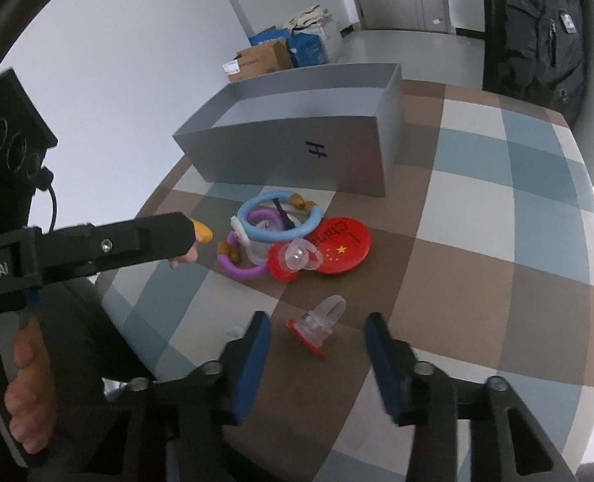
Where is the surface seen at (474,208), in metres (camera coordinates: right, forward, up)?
(0.112, 0.135, 0.022)

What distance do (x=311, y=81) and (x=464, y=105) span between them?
0.155 m

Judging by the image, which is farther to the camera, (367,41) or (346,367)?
(367,41)

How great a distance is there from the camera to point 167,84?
2.714 feet

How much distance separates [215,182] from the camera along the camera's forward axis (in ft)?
0.787

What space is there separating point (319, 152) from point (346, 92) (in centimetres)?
9.4

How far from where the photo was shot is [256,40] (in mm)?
1026

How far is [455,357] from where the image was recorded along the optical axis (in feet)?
0.318

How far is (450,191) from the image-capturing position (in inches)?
5.85

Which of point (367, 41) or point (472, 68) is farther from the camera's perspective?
point (367, 41)

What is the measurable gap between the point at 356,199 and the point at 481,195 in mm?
88

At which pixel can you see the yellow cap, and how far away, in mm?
(201, 230), 123 mm

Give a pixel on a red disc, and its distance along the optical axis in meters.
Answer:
[345, 245], 0.146 meters

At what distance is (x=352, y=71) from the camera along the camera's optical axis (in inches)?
7.05

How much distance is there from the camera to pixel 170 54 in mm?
765

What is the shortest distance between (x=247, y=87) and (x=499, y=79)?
0.441 metres

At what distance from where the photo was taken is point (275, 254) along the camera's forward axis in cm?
14.8

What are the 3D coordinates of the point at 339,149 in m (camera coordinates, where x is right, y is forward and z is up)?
(0.024, 0.146, 0.055)

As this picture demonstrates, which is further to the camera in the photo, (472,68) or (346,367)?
(472,68)
